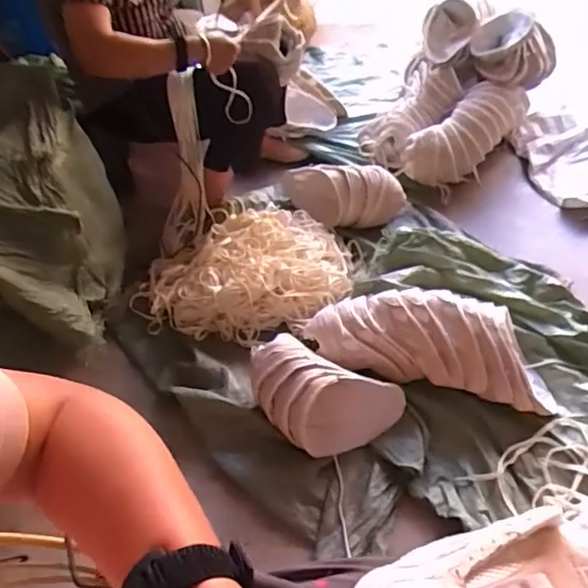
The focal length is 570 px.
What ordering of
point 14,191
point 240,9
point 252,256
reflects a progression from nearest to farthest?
point 14,191, point 252,256, point 240,9

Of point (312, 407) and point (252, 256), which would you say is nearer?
point (312, 407)

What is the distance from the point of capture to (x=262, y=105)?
4.181ft

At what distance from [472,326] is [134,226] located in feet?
2.994

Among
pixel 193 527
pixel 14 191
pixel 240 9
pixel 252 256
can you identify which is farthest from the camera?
pixel 240 9

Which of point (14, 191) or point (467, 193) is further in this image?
point (467, 193)

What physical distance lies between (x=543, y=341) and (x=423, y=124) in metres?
0.710

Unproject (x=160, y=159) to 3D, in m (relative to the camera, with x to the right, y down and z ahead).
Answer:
(-0.320, -0.322, 1.361)

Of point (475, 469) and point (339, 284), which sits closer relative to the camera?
point (475, 469)

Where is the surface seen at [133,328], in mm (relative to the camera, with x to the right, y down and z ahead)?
(-342, 73, 1206)

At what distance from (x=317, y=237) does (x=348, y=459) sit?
517mm

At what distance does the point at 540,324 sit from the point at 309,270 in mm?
486

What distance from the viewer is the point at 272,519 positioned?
0.934m

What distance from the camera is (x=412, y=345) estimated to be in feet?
3.522

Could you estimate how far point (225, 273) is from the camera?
120.0 cm

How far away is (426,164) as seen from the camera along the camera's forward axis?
4.834ft

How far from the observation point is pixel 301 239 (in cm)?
128.4

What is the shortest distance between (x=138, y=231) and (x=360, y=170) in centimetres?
60.0

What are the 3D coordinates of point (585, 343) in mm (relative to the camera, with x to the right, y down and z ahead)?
(574, 97, 1117)

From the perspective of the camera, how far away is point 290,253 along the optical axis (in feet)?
4.076

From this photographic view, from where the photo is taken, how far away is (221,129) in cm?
128.9

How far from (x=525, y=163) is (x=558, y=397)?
32.03 inches

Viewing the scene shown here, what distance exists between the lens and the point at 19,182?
2.961ft
